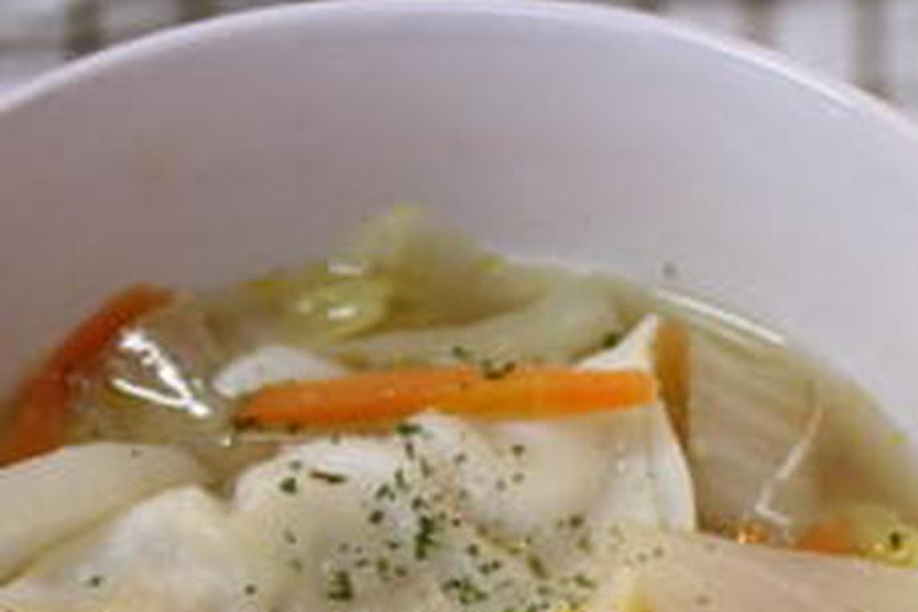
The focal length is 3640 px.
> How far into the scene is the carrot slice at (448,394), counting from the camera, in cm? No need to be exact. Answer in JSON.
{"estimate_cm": 40}
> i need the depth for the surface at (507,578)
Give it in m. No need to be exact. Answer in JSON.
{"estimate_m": 0.39}
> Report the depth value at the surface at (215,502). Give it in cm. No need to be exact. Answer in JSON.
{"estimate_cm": 39}
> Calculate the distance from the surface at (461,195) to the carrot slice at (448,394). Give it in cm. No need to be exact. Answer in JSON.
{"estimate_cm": 4}
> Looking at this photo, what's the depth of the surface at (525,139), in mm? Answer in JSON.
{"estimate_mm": 426}
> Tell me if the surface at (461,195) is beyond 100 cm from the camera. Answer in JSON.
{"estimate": false}
